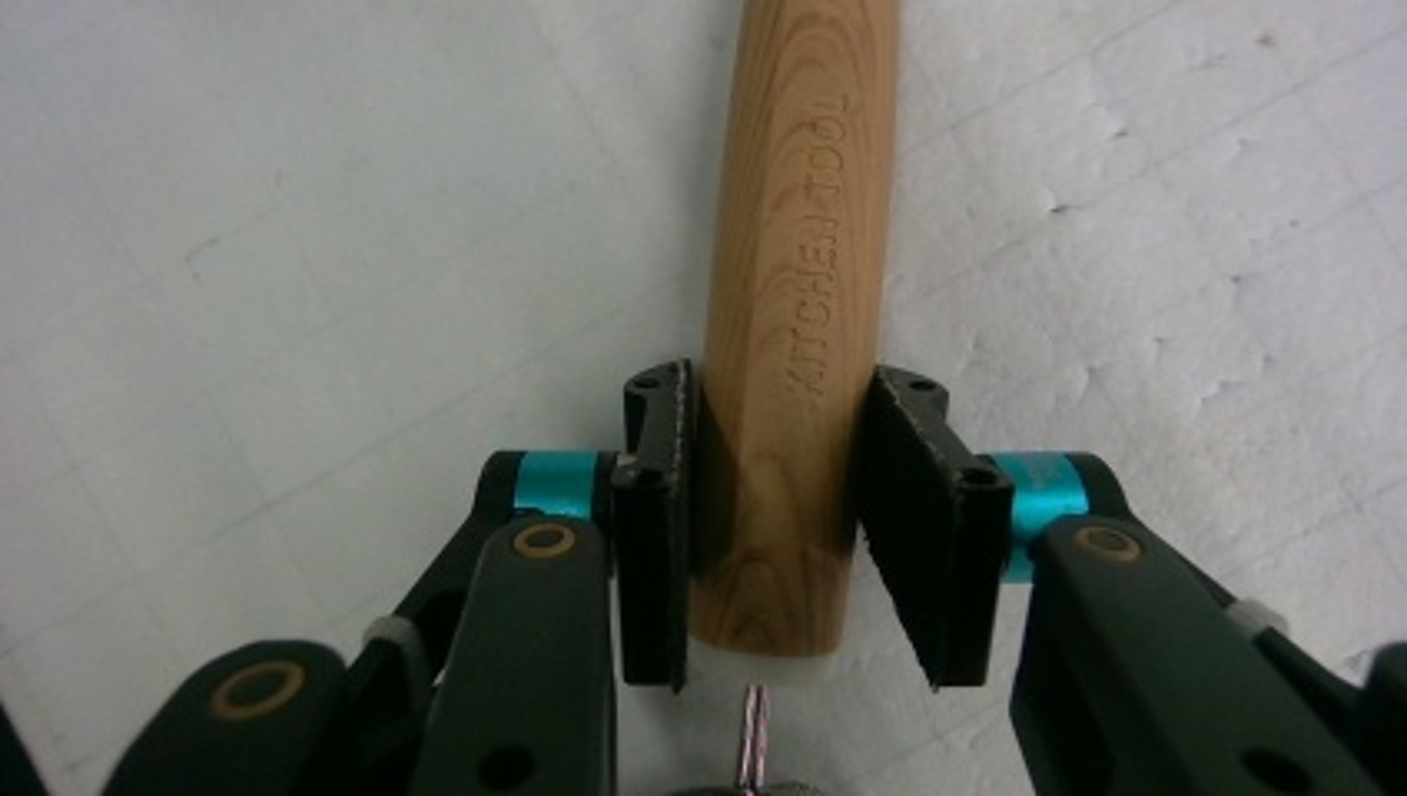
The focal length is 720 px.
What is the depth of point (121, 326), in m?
0.112
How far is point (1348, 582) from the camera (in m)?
0.106
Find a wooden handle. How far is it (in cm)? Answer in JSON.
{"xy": [804, 207], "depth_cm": 8.5}
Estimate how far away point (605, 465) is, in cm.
7.5
